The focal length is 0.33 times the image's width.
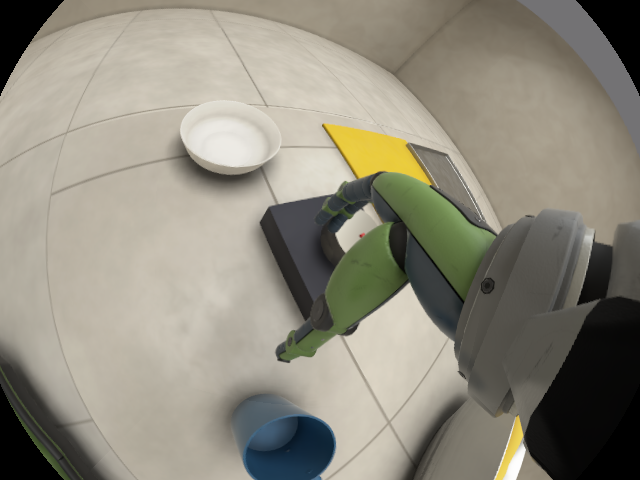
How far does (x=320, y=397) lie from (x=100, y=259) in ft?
1.210

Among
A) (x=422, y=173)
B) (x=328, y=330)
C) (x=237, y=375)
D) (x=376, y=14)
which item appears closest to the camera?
(x=328, y=330)

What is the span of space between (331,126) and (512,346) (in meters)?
0.617

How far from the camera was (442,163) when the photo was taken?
107.1cm

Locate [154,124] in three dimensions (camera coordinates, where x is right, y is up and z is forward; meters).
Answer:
(-0.320, 0.223, 0.276)

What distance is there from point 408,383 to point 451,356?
0.692ft

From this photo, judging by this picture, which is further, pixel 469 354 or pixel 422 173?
pixel 422 173

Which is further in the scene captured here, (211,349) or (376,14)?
(376,14)

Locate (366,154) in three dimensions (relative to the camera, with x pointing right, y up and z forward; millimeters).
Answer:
(134, 247, 566)

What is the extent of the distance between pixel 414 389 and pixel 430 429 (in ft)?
0.517

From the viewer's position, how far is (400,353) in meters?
0.362

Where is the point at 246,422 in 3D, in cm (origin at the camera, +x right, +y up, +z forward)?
(-7.4, -18.4, 14.8)

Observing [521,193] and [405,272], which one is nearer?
[405,272]

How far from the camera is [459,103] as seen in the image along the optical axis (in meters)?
2.002

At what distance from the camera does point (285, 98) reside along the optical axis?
0.617 metres

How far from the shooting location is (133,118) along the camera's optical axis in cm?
25.3

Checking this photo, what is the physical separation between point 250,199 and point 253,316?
7.27 inches

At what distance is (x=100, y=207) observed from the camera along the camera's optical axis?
187mm

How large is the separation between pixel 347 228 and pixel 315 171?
20.9 centimetres

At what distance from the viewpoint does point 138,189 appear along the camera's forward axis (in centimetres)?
23.2

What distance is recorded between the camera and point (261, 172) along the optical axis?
1.194 feet

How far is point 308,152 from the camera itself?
1.489 ft

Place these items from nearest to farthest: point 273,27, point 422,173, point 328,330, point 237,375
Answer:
point 328,330, point 237,375, point 422,173, point 273,27
